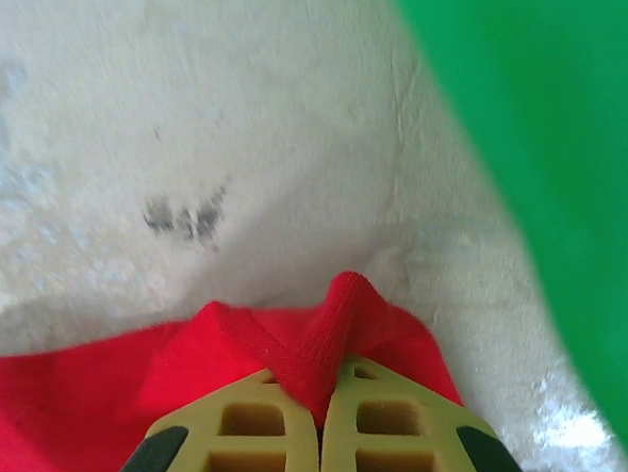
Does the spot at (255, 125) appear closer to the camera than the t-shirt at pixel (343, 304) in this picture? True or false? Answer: false
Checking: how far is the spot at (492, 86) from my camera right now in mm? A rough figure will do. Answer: 113 millimetres
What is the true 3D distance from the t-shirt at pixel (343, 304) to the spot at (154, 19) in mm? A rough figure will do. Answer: 112 millimetres
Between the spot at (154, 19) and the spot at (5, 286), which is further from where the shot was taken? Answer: the spot at (5, 286)
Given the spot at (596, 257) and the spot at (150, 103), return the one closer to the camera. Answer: the spot at (596, 257)
